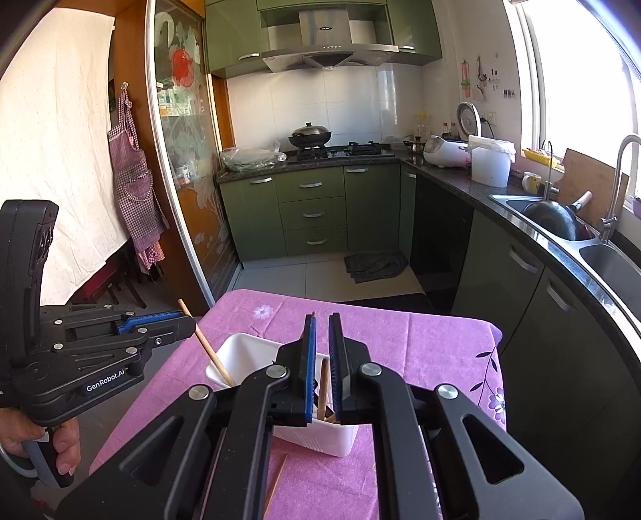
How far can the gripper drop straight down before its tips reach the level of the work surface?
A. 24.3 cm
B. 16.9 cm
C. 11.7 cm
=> A
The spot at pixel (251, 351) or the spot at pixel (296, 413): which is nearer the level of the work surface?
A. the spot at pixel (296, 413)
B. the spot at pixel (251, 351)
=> B
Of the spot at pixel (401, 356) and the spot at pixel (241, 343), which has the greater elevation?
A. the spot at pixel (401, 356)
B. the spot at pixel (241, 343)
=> B
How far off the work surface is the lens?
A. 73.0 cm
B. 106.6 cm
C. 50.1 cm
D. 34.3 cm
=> D
